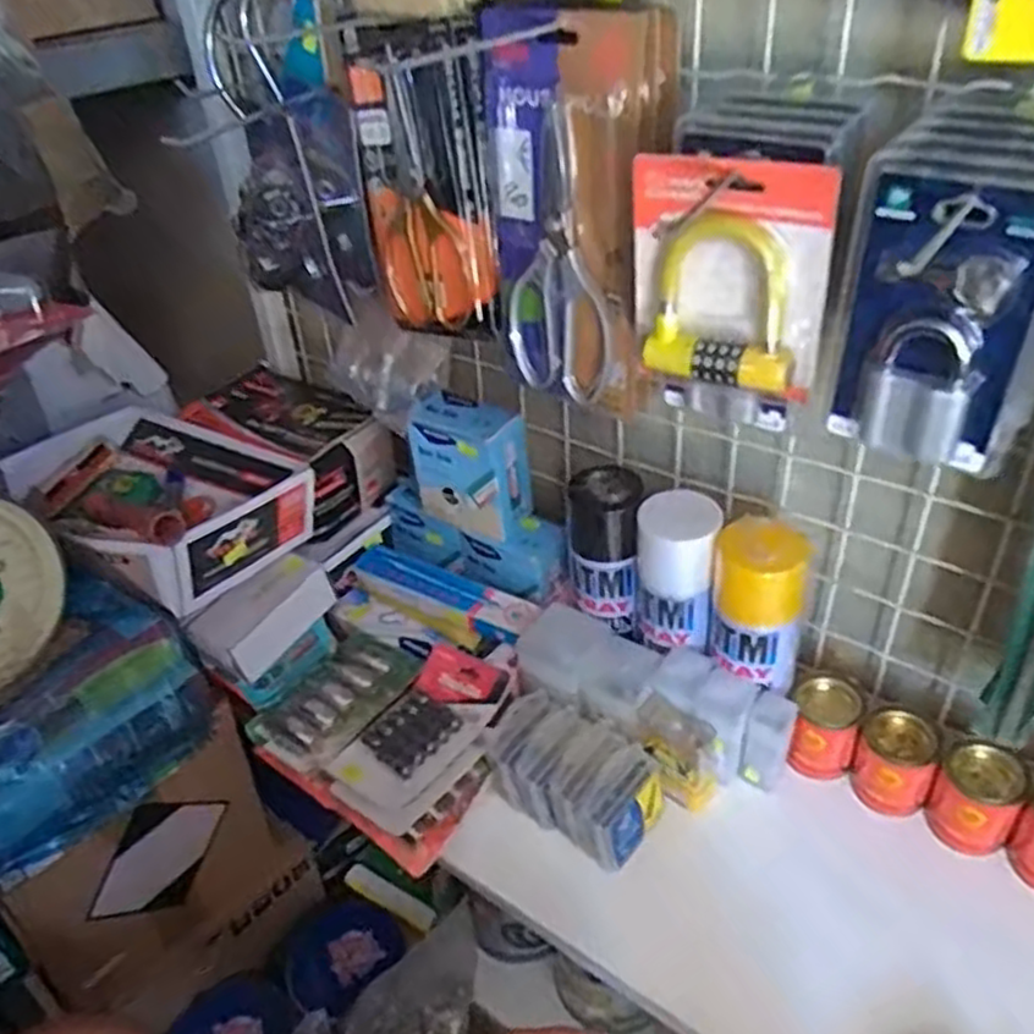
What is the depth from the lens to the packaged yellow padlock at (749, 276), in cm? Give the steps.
Edges: (739, 158), (741, 422)
True span across the view ≈ 14.5 cm
Span in the image = √((741 - 739)² + (422 - 158)²) = 264 px
Focal length ≈ 870 px
Distance = focal length · true span / span in the image = 870 · 14.5 / 264 = 47.8 cm
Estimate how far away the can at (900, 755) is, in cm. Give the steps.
Edges: (894, 707), (894, 817)
True span across the view ≈ 8.4 cm
Span in the image = 817 - 707 = 110 px
Distance = focal length · true span / span in the image = 870 · 8.4 / 110 = 66.4 cm
